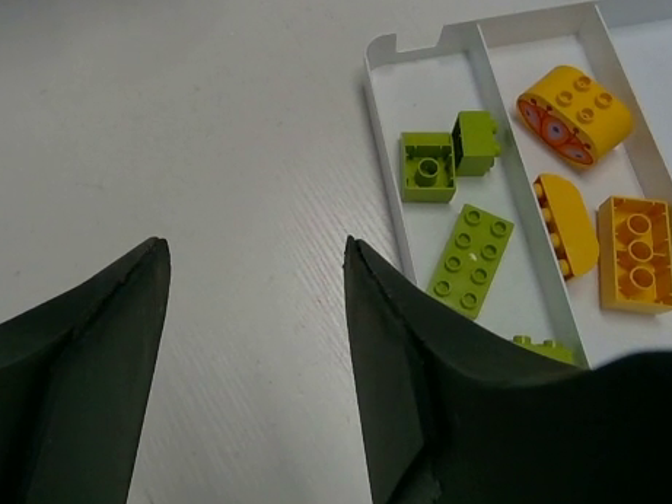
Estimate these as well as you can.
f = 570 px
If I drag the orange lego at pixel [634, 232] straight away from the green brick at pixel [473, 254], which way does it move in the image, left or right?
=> right
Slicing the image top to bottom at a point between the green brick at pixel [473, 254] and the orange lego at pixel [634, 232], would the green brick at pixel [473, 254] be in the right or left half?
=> left
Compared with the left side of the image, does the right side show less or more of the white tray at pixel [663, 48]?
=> more
